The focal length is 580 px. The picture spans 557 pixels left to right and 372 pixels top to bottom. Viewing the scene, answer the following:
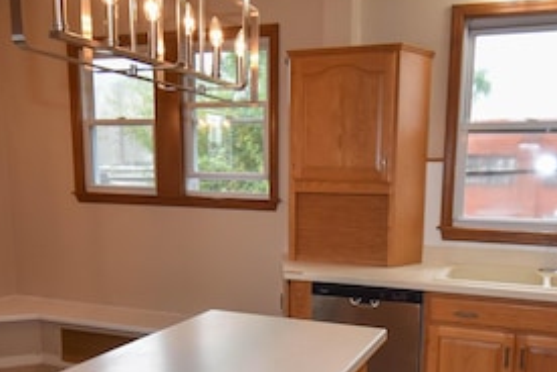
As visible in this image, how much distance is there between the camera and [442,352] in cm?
285

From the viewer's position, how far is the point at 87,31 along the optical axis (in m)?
1.46

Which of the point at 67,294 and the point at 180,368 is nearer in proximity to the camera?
the point at 180,368

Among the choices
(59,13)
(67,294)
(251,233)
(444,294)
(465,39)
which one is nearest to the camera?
(59,13)

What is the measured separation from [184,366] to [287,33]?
8.90ft

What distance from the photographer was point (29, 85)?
4789mm

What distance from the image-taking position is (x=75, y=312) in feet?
14.5

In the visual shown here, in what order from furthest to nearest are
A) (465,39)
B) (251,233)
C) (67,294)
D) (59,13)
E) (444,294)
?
(67,294), (251,233), (465,39), (444,294), (59,13)

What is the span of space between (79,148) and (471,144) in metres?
2.89

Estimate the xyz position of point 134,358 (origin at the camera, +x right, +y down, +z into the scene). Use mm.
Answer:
(-433, 529, 1728)

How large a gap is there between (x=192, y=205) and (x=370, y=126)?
1585 millimetres

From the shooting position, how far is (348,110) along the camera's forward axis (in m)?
3.21

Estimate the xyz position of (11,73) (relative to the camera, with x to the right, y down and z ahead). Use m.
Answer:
(-2.05, -0.82, 4.84)

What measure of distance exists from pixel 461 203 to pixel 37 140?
3.30 m

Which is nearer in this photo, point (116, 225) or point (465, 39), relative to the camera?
point (465, 39)

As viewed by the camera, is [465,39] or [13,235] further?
[13,235]

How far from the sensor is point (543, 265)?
124 inches

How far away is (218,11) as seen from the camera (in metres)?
4.10

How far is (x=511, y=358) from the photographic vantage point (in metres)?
2.70

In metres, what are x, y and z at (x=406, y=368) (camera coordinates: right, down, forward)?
(0.69, 0.98, 2.92)

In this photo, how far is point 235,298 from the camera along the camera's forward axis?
409 cm

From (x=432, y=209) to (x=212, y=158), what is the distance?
1.61 m

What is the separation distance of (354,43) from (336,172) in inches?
32.1
